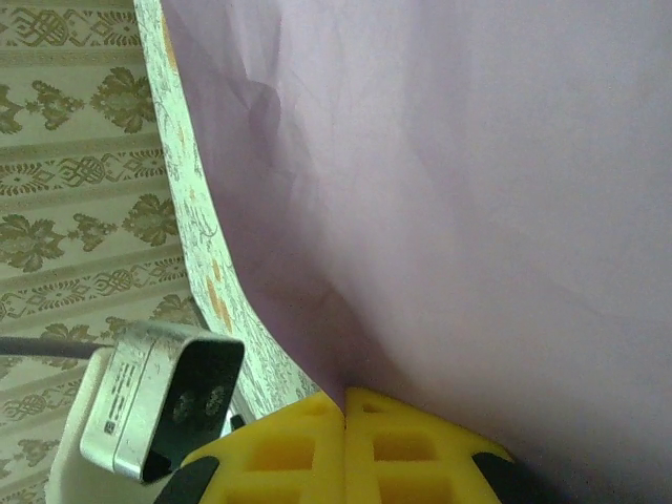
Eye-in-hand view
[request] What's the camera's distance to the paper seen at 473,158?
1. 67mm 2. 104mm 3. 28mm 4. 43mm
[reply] 1. 67mm
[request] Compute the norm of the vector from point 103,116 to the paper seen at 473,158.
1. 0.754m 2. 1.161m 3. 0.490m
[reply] 3. 0.490m
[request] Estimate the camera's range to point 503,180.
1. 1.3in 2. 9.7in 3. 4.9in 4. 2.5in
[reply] 4. 2.5in
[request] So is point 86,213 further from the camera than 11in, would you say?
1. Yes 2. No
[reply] 1. Yes
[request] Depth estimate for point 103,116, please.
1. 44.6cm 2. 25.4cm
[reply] 1. 44.6cm
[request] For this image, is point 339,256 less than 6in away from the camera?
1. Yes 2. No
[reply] 1. Yes
